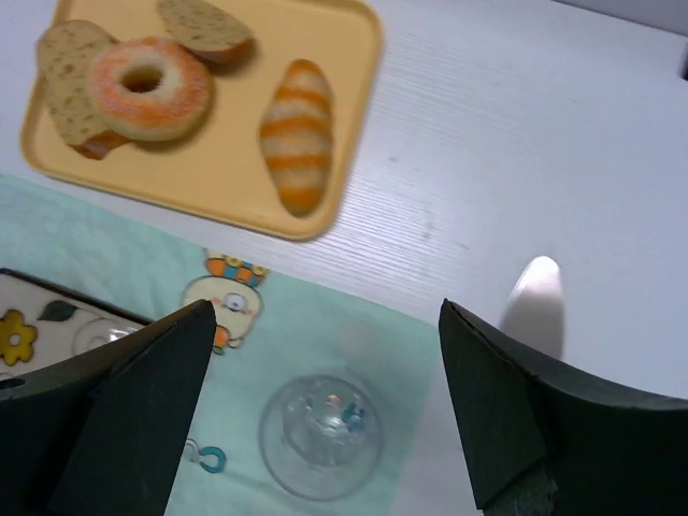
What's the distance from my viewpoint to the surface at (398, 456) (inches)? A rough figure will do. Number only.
14
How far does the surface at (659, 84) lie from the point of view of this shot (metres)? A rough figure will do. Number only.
0.36
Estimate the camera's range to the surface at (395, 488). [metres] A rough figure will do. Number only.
0.36
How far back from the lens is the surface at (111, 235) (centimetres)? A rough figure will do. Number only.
39
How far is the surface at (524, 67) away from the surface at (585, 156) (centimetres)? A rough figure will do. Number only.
10
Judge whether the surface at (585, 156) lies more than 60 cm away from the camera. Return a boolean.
False
